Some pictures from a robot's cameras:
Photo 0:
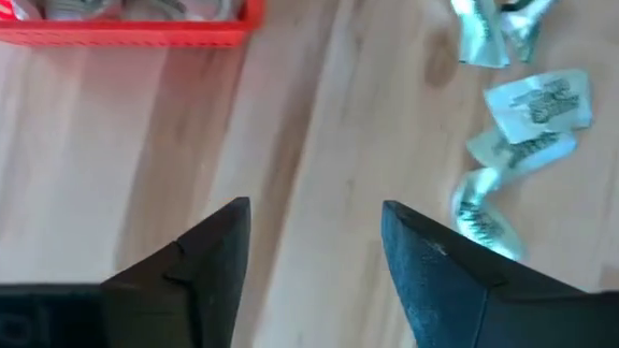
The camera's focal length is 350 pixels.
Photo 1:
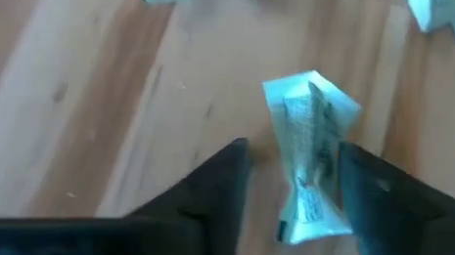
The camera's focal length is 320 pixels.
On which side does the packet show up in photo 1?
right
